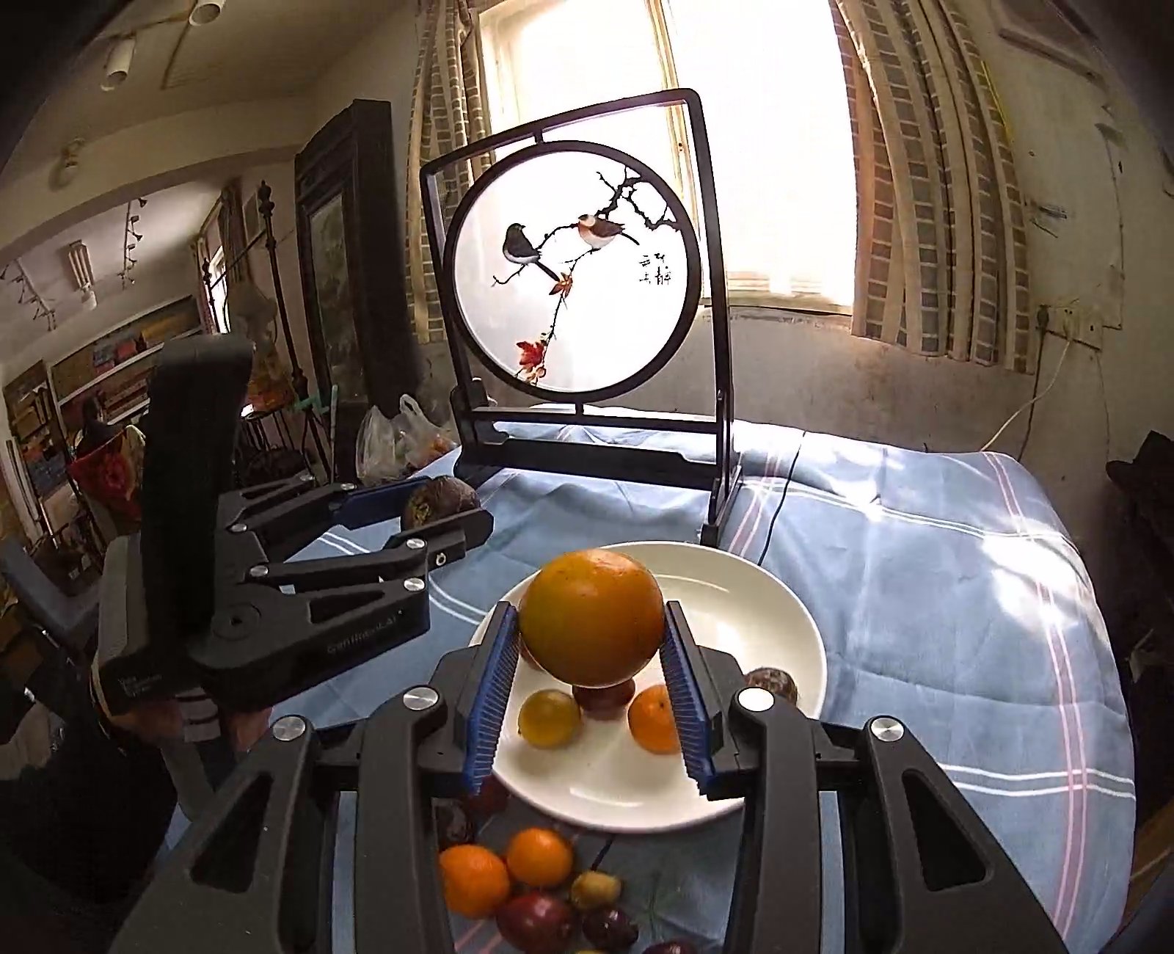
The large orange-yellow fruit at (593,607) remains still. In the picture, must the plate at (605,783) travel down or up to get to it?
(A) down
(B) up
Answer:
(B)
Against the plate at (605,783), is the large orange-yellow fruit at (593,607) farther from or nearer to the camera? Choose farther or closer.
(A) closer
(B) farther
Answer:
(A)
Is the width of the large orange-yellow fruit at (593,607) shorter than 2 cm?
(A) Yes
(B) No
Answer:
(B)
